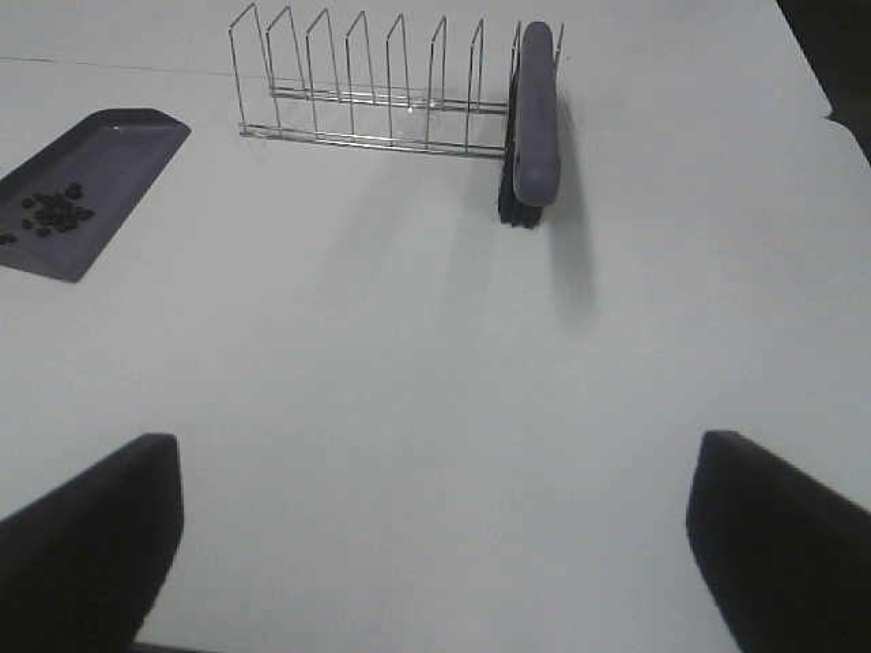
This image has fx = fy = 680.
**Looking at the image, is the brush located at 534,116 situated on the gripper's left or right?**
The brush located at 534,116? right.

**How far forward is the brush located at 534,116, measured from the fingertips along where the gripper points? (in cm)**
I'd say 36.5 cm.

